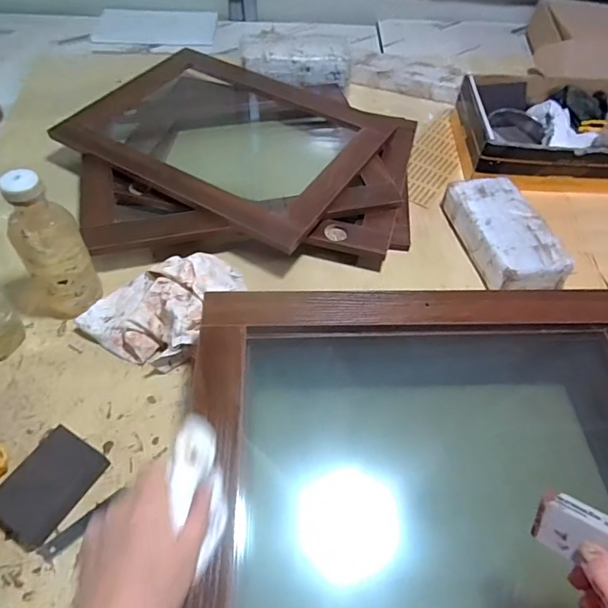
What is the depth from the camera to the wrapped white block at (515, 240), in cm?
71.0
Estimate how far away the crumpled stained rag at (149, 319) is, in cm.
61.7
